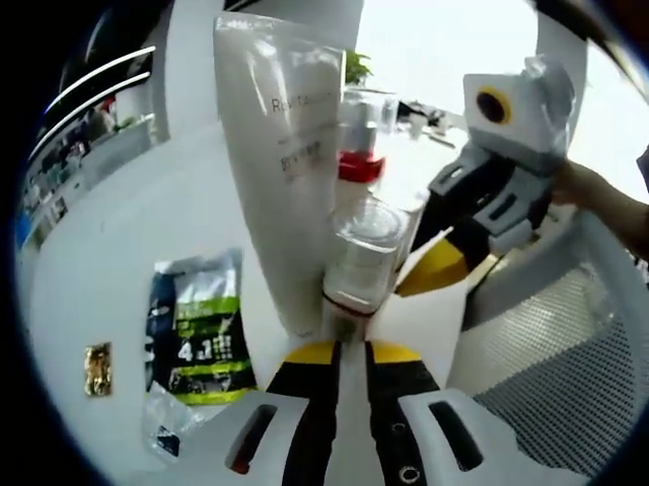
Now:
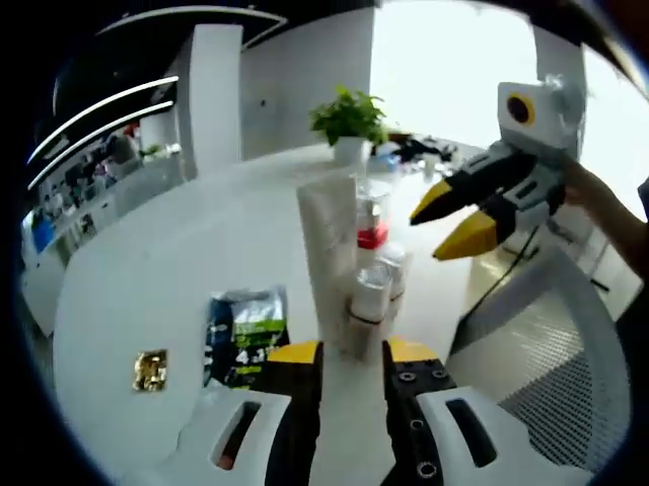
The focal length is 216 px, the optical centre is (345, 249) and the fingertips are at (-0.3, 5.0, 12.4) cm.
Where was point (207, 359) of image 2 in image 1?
[148, 354]
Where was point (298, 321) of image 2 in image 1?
[255, 298]
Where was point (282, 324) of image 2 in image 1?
[234, 303]
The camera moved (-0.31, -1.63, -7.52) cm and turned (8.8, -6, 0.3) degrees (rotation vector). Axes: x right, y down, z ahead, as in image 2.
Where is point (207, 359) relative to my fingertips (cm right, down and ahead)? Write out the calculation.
Same point in image 1: (148, 354)
Lens distortion: too large to triangulate
Depth ≈ 19.2 cm
Right of the camera ≈ -16.4 cm
Down from the camera ≈ 13.1 cm
From the fingertips = (right, down, depth) - fingertips = (-16.4, 13.1, 19.2) - (-0.3, 5.0, 12.4) = (-16.1, 8.1, 6.8) cm
Between the fingers? no
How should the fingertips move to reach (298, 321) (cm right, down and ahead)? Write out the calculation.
Same point in image 1: (255, 298)
Lens distortion: too large to triangulate
Depth ≈ 25.4 cm
Right of the camera ≈ -5.8 cm
Down from the camera ≈ 9.0 cm
From the fingertips = (right, down, depth) - fingertips = (-5.8, 9.0, 25.4) - (-0.3, 5.0, 12.4) = (-5.5, 4.0, 13.0) cm
Between the fingers? no
